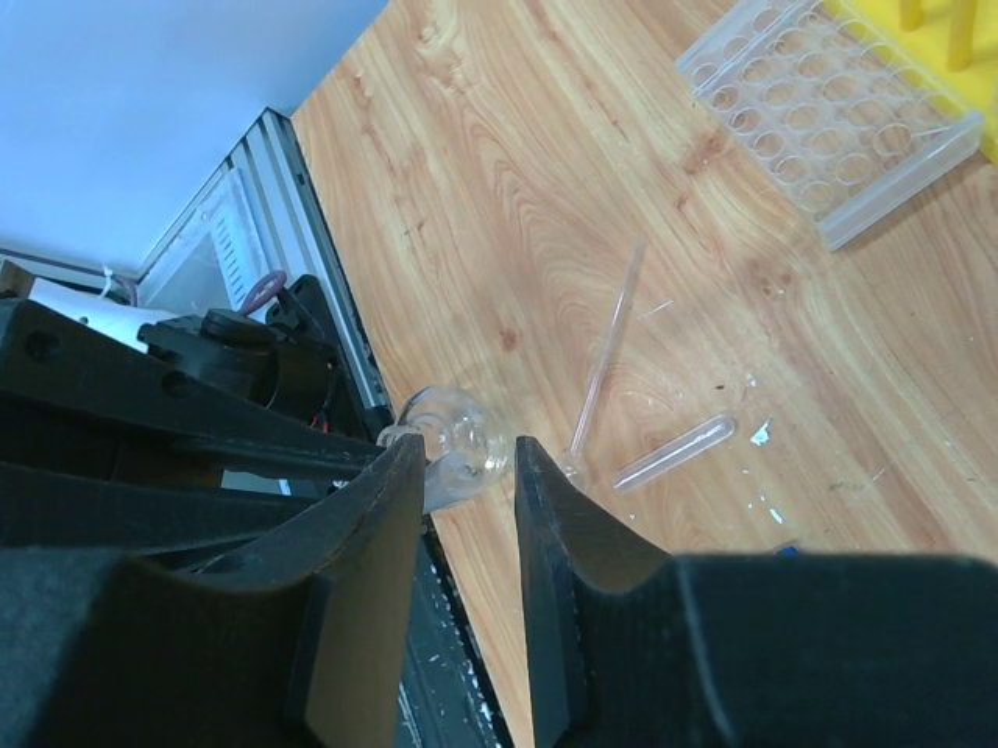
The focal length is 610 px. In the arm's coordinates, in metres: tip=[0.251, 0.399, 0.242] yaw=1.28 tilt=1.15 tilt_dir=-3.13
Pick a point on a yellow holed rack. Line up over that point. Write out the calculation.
Yellow holed rack: pixel (951, 35)
Where the gripper would land: (706, 469)
Gap right in the image ≈ 0.129 m
Gap up in the image ≈ 0.185 m
Image right, in the arm's axes = (cos(yaw), sin(yaw)) = (cos(1.28), sin(1.28)) = (0.287, 0.958)
Image up, in the arm's axes = (-sin(yaw), cos(yaw)) = (-0.958, 0.287)
Move = gap right × image right + gap up × image up = 0.129 × (0.287, 0.958) + 0.185 × (-0.958, 0.287) = (-0.140, 0.177) m
Goal = tip + move = (0.251, 0.399) + (-0.140, 0.177) = (0.111, 0.576) m
Distance to move = √((-0.140)² + 0.177²) = 0.226 m
Lined up to begin with (within 0.02 m)? 0.226 ≥ 0.02, so no
